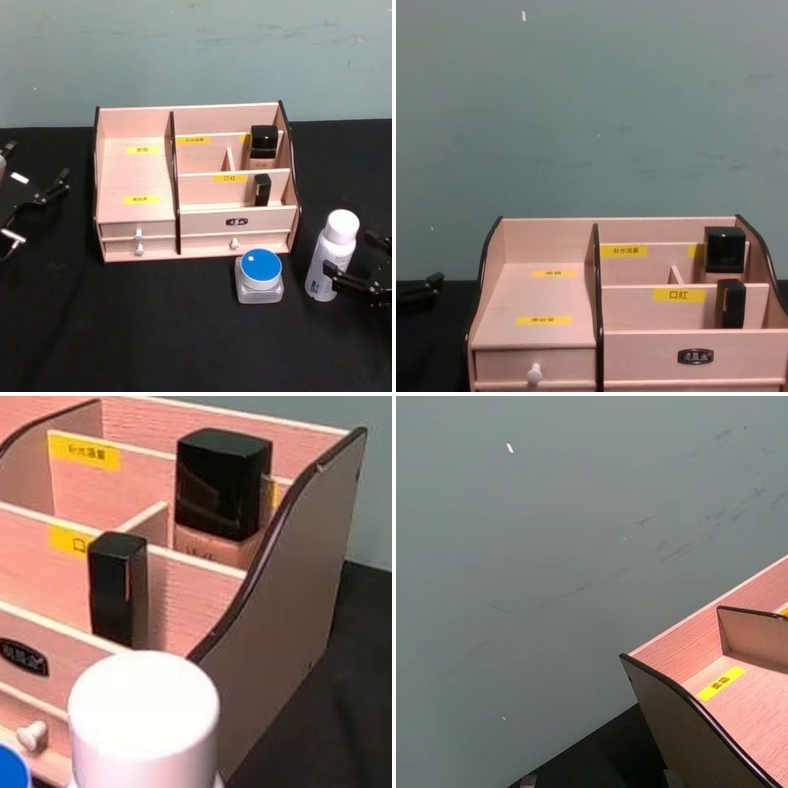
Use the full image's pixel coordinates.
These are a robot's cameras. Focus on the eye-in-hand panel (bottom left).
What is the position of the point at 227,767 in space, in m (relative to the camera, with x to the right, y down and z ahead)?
(0.015, 0.083, 0.309)

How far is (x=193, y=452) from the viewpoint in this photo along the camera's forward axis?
0.970 feet

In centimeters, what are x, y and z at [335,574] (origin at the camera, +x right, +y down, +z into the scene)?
(7.8, -0.9, 38.0)

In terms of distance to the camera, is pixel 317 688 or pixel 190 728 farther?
pixel 317 688

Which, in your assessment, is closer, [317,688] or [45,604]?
[45,604]

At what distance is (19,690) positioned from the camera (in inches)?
11.84

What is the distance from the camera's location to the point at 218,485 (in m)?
0.296

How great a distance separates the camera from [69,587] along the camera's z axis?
1.102 ft

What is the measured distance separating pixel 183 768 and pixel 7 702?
194 millimetres

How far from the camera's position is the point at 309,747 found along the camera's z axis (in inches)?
13.34

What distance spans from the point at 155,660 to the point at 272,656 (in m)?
0.165

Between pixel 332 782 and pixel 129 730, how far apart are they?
204 mm

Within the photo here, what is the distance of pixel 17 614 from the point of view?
276 millimetres

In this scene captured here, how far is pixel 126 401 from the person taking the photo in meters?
0.408

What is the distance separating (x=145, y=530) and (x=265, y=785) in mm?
141

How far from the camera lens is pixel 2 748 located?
25.2 cm

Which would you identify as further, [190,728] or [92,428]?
[92,428]
